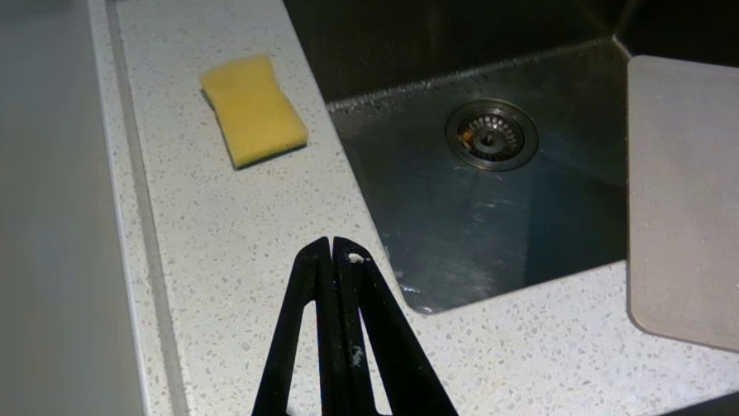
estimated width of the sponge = 5.8 cm
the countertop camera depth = 39.8 cm
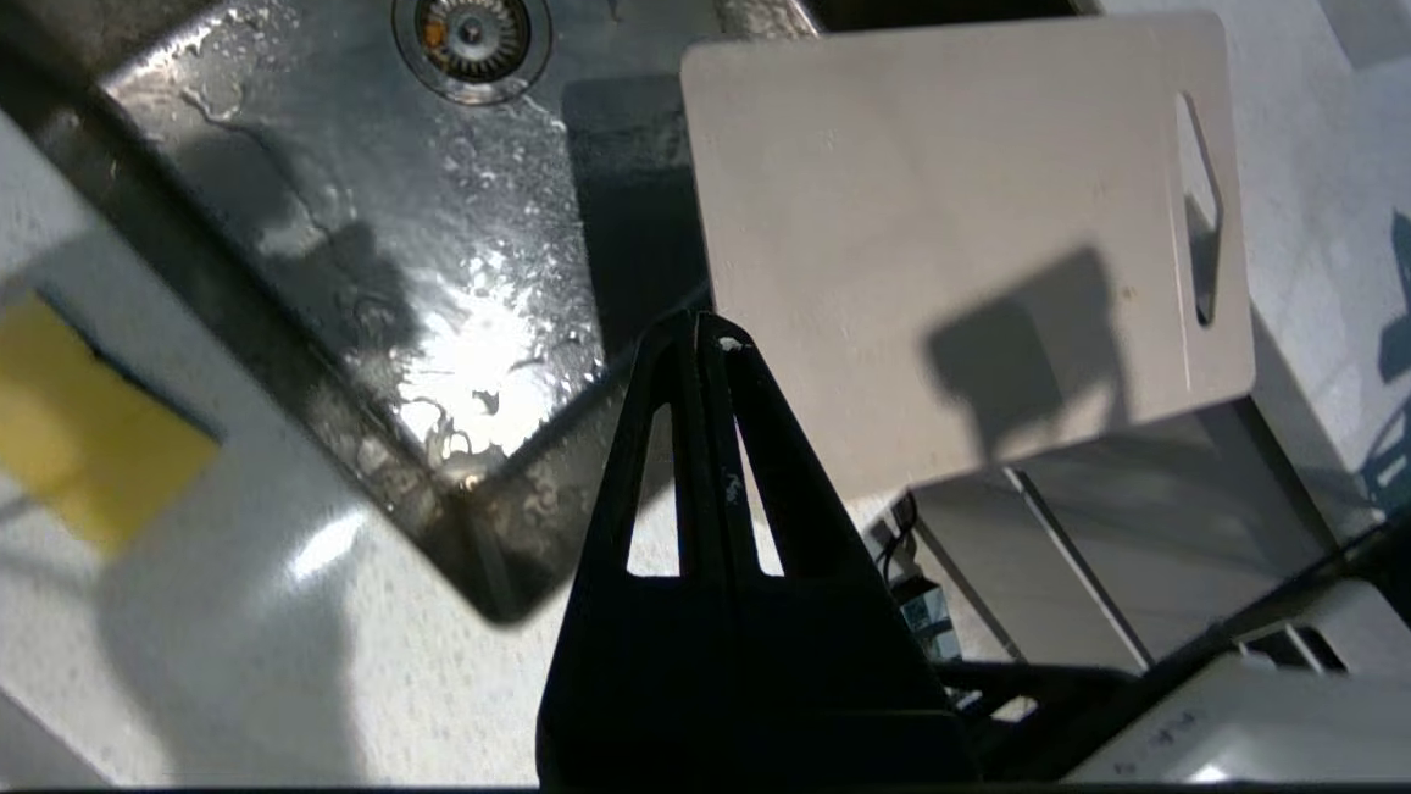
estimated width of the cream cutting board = 25.6 cm
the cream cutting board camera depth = 45.9 cm
